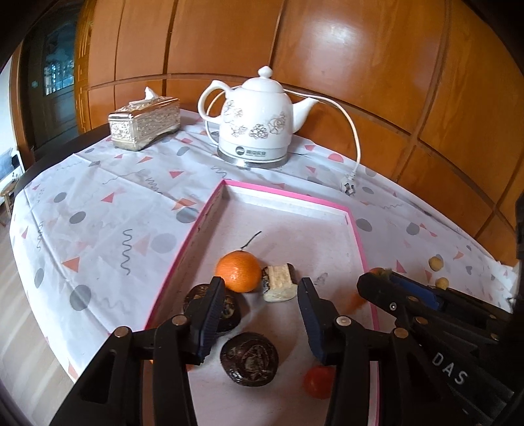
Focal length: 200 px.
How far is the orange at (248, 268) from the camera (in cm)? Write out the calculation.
Real span ≈ 3.5 cm
Endpoints: (235, 250), (259, 283)
Apparent span = √((259 − 235)² + (283 − 250)²) = 41 px
Depth = focal length × real span ÷ apparent span = 200 × 3.5 ÷ 41 = 17.1 cm
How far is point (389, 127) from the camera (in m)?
0.362
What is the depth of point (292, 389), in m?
0.123
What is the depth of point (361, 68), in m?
0.303
